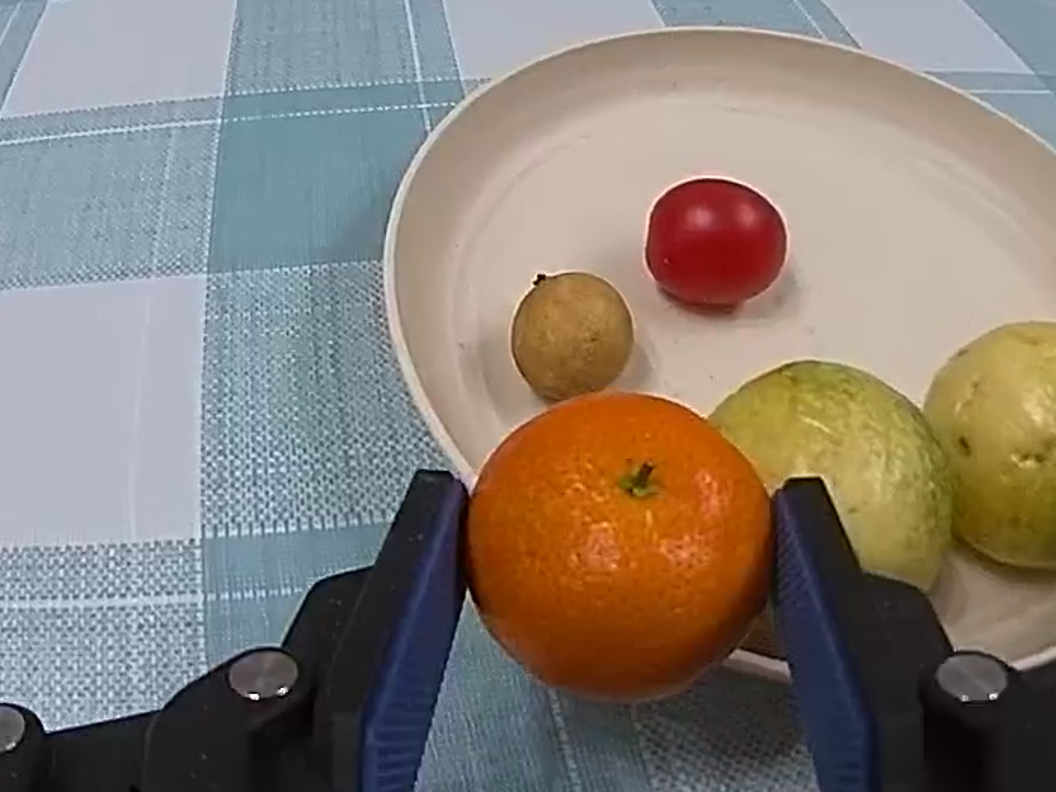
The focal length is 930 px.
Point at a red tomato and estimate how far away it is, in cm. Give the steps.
Position in the image: (715, 242)
Edge pixels: (644, 246), (786, 246)
Size in the image = 786 - 644 = 142 px
Real size ≈ 3.6 cm
Distance = focal length * real size / size in the image = 930 * 3.6 / 142 = 23.6 cm
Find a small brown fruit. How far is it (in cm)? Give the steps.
Position in the image: (572, 335)
Edge pixels: (510, 349), (631, 316)
Size in the image = sqrt((631 - 510)^2 + (349 - 316)^2) = 125 px
Real size ≈ 2.9 cm
Distance = focal length * real size / size in the image = 930 * 2.9 / 125 = 21.6 cm
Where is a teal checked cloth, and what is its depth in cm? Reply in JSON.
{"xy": [41, 249], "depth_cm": 23.6}
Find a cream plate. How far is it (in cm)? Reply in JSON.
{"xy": [946, 159], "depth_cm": 29.8}
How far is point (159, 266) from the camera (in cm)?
24.0
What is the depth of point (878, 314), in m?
0.25
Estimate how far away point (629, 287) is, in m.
0.25
